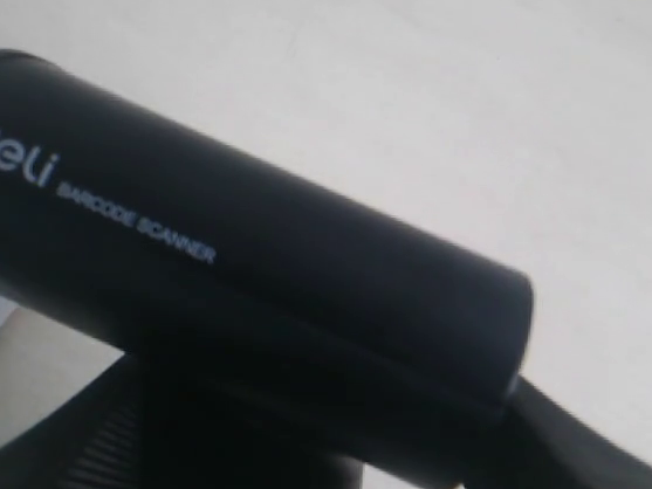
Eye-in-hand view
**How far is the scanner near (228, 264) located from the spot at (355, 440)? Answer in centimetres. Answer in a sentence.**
The scanner near (228, 264) and the spot at (355, 440) sit about 3.1 cm from each other.

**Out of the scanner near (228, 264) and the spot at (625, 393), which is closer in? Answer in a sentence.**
Depth-wise, of the scanner near (228, 264) and the spot at (625, 393), the nearer is the scanner near (228, 264).

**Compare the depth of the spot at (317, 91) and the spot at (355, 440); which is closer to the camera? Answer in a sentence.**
For the spot at (317, 91) versus the spot at (355, 440), closer to the camera is the spot at (355, 440).

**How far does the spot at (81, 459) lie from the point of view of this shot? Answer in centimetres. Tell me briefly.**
The scene depth at the spot at (81, 459) is 8.0 cm.

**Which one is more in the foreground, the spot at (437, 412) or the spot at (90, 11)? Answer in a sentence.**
Of the spot at (437, 412) and the spot at (90, 11), the shallower in depth is the spot at (437, 412).

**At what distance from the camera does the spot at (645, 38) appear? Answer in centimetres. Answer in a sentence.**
The camera sees the spot at (645, 38) at a depth of 31.7 cm.

